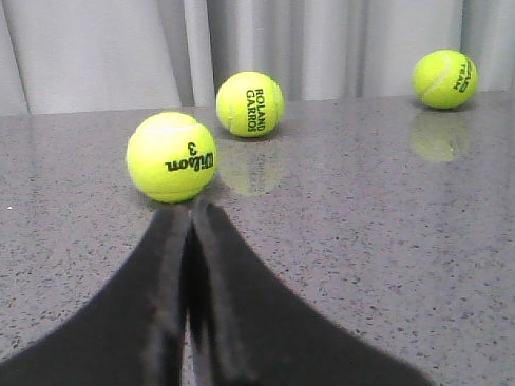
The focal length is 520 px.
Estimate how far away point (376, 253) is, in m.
0.314
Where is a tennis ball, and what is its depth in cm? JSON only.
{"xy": [172, 155], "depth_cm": 36.6}
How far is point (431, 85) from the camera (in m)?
0.565
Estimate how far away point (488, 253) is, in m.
0.307
